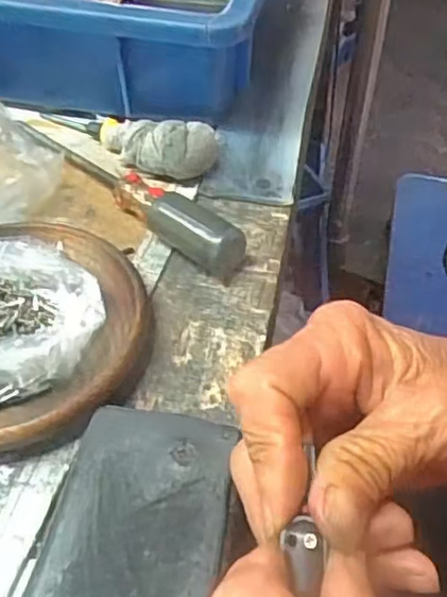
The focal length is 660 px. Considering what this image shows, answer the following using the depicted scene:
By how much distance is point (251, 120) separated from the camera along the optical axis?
0.40 meters

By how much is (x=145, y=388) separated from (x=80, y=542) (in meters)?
0.07

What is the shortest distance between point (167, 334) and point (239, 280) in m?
0.05

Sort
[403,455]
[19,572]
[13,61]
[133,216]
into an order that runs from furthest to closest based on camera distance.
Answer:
[13,61]
[133,216]
[19,572]
[403,455]

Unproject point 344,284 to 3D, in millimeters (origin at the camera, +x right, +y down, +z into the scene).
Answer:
(207, -26, 1116)

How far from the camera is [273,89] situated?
42.3cm

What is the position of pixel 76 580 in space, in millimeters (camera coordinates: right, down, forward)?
(-46, 89, 221)

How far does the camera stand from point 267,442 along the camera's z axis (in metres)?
0.19

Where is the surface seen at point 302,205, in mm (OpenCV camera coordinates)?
(125, -148, 1034)

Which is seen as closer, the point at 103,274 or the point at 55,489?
the point at 55,489

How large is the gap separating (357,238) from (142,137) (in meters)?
0.98

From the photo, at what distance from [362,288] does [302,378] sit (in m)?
0.96

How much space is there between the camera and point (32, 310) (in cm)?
29.7

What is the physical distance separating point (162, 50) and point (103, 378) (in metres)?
0.18

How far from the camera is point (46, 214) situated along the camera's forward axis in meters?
0.35

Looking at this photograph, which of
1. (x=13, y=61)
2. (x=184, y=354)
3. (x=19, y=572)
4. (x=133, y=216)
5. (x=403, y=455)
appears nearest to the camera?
(x=403, y=455)

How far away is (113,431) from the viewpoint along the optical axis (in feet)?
0.84

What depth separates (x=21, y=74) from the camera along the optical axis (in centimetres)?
39.7

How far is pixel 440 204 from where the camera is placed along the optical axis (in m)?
1.15

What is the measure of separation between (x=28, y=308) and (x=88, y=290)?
0.03 meters

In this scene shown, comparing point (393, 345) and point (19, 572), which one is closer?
point (393, 345)

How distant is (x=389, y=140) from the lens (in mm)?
1427

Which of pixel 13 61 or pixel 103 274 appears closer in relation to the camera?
pixel 103 274
